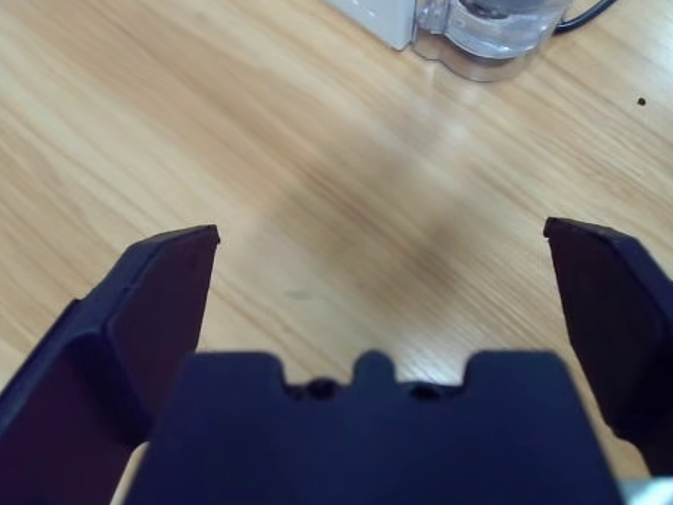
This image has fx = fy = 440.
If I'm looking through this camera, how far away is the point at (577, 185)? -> Approx. 9.7 in
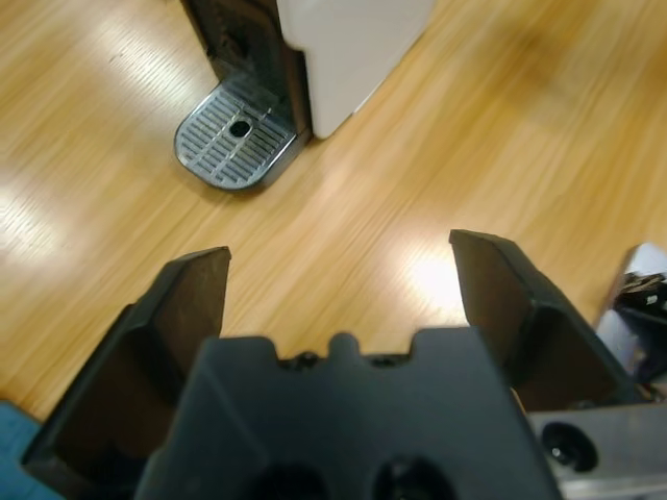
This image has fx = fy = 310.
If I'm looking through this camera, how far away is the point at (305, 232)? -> Approx. 10.1 in
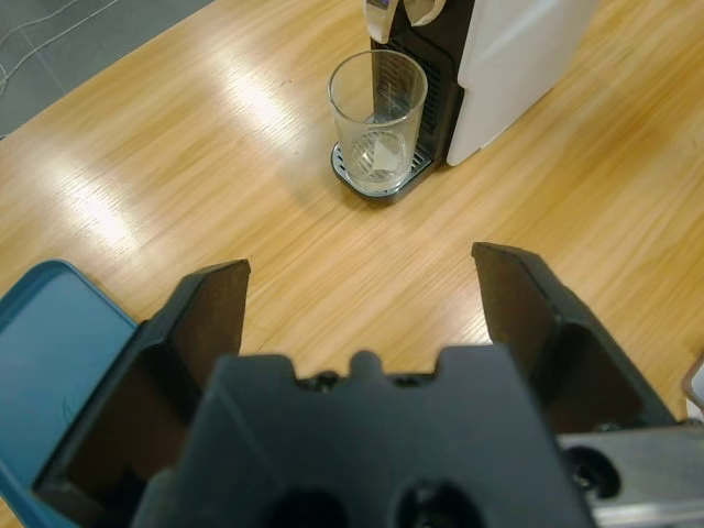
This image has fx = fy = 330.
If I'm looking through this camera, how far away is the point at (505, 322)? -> Approx. 4.0 in
